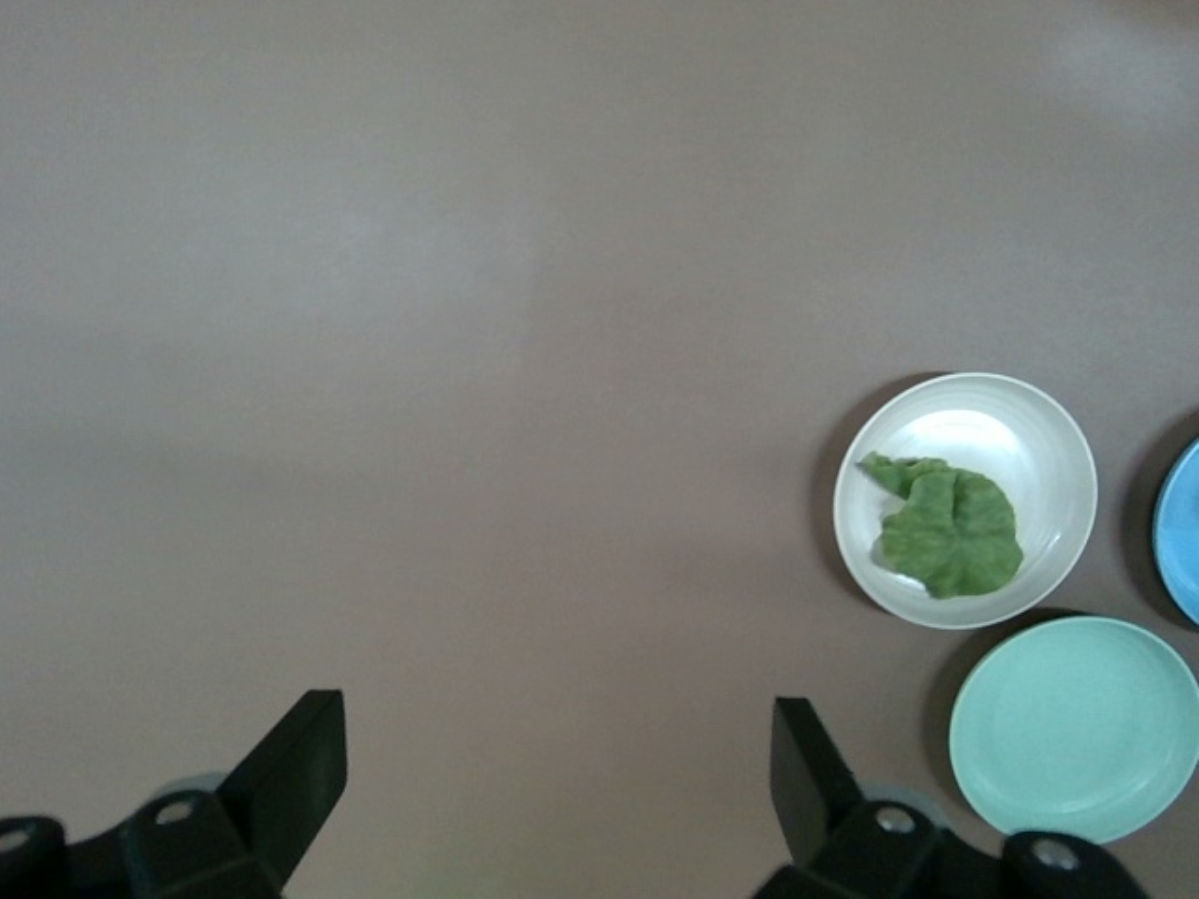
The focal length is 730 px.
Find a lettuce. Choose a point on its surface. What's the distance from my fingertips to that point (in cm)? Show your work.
Where the fingertips would meet: pixel (559, 732), depth: about 16.4 cm
Lettuce: pixel (952, 529), depth: about 54.9 cm
Ahead = object depth - fingertip depth = 54.9 - 16.4 = 38.5 cm
Right of the fingertips: about 27.4 cm
Down from the fingertips: about -0.8 cm
Straight-line distance = sqrt(ahead^2 + right^2 + down^2) = sqrt(38.5^2 + 27.4^2 + (-0.8)^2) = 47.3 cm
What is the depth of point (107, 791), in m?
0.627
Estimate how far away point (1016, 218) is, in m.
0.536
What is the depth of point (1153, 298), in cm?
54.2
